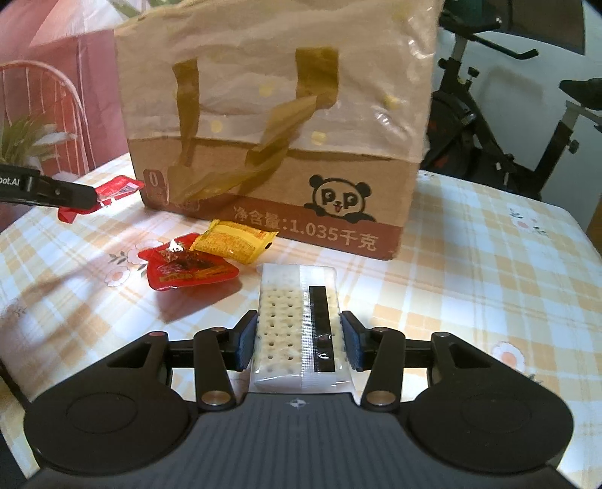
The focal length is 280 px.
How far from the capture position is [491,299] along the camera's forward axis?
17.8 cm

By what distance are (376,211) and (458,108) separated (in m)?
1.104

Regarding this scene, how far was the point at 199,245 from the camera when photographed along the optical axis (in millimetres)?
216

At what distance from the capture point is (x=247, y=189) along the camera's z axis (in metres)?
0.224

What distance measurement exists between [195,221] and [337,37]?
21.1 cm

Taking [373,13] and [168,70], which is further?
[168,70]

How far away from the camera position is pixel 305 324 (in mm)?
125

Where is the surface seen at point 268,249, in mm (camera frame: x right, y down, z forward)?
(-25, 0, 231)

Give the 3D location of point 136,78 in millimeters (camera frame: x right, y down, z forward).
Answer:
(-153, -160, 195)

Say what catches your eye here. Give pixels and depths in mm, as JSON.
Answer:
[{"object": "exercise bike", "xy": [467, 135], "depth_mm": 948}, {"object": "checked floral tablecloth", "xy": [470, 271], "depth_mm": 204}]

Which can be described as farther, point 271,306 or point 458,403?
point 271,306

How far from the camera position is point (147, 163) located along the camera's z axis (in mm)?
252

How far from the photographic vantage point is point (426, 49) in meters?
0.118

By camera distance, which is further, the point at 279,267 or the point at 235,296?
the point at 235,296

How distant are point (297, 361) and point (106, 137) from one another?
63.7 centimetres

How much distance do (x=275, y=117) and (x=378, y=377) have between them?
14.2cm

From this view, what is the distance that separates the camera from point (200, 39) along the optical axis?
15.5 cm

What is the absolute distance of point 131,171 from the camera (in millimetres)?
404
